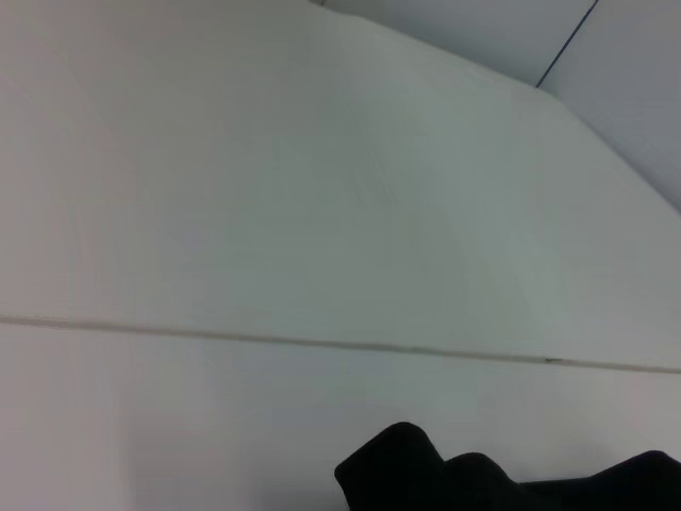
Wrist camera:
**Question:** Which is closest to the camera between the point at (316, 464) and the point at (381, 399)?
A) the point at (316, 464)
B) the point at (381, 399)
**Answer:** A

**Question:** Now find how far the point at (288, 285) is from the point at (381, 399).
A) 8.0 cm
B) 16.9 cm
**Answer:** A

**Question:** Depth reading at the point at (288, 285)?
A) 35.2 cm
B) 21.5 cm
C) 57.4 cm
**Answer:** A

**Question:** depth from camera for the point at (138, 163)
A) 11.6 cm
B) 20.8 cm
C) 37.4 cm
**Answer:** C

